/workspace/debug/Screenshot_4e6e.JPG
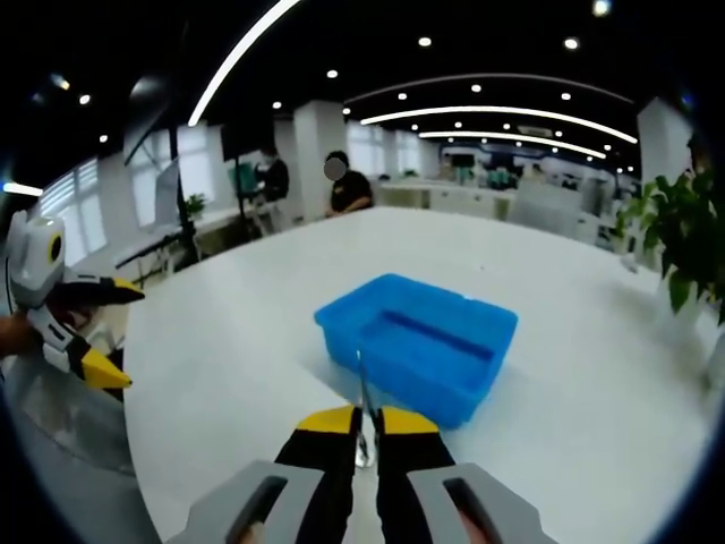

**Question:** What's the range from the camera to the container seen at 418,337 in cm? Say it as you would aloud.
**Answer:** Twenty-seven centimetres

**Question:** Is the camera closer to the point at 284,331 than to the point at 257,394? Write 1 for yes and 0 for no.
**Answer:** 0

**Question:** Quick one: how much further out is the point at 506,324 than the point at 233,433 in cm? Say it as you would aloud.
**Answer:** Five centimetres

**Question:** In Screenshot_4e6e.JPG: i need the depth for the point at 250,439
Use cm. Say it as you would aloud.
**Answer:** Sixteen centimetres

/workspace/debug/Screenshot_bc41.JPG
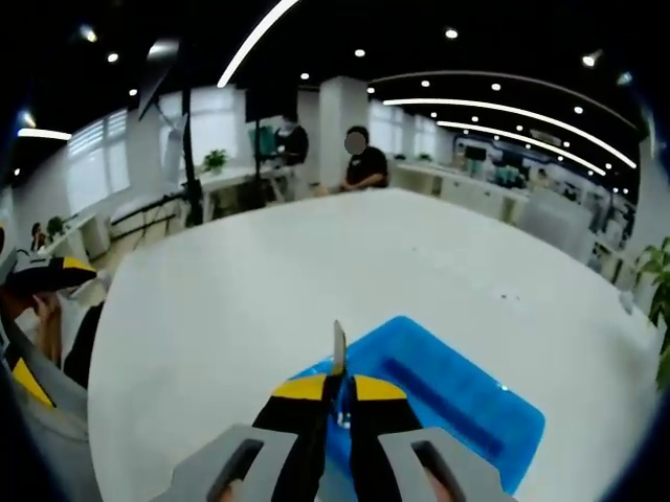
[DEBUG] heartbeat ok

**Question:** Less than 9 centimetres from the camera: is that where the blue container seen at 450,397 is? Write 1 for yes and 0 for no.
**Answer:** 0

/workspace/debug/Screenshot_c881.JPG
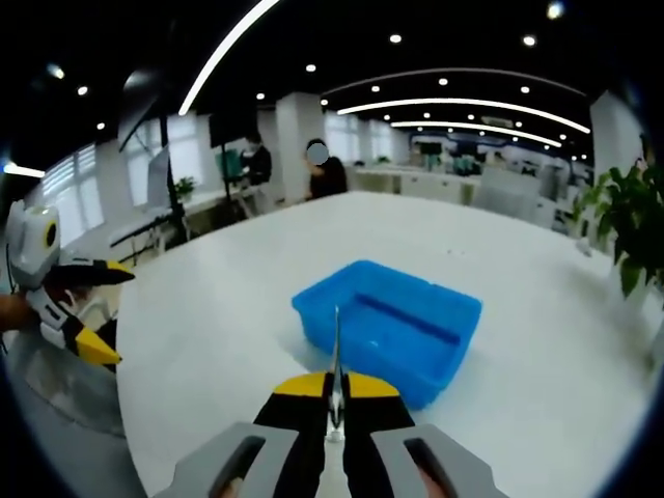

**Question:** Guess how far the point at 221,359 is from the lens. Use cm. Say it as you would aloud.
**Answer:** Twenty-two centimetres

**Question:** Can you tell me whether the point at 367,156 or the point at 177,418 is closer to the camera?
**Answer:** The point at 177,418

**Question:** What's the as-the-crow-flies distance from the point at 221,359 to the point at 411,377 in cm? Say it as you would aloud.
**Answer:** Twenty centimetres

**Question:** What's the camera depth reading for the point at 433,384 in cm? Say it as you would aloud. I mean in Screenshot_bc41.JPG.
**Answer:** Seventeen centimetres

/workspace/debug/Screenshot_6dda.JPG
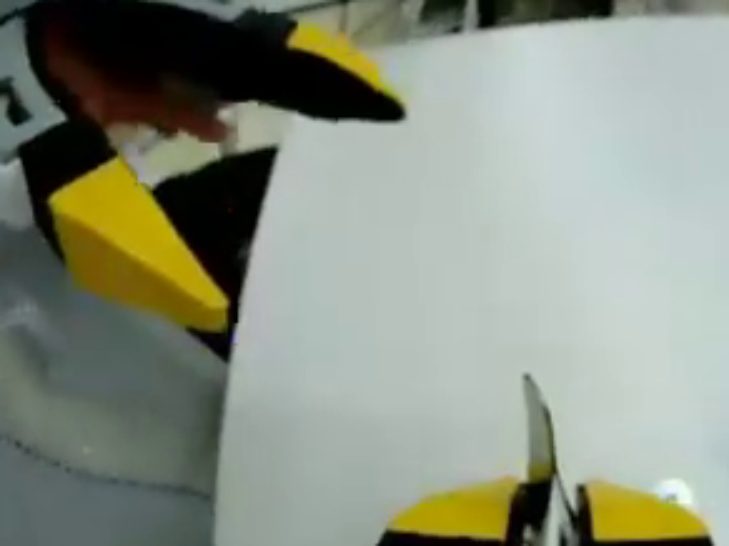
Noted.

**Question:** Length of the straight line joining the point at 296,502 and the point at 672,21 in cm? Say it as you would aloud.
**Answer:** Seventy-two centimetres

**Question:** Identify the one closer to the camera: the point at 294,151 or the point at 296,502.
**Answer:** The point at 296,502

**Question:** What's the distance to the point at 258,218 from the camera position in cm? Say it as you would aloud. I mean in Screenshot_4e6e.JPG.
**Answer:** Two hundred seven centimetres

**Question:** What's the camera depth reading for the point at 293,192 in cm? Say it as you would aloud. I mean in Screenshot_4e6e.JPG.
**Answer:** Four hundred eight centimetres

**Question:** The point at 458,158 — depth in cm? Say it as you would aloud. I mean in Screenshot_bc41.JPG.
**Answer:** Four hundred two centimetres

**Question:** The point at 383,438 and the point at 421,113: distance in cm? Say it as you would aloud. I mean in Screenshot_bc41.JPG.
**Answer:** Six hundred twenty-six centimetres

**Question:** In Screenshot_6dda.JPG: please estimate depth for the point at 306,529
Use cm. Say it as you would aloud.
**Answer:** Twenty-two centimetres

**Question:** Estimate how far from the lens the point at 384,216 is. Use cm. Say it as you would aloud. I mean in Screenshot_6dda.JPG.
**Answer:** Thirty-seven centimetres

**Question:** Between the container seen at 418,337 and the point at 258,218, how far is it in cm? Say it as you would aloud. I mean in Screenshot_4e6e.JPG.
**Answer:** Two hundred twenty-three centimetres

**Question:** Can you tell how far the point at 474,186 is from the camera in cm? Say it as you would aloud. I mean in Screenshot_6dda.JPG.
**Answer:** Thirty-seven centimetres

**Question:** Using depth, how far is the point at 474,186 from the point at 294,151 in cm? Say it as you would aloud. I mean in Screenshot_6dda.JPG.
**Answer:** Nineteen centimetres

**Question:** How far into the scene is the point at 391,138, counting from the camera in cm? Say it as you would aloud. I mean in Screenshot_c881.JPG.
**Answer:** Four hundred seventy-seven centimetres

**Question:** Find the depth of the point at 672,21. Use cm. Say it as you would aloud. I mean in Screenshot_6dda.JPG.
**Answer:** Fifty-seven centimetres

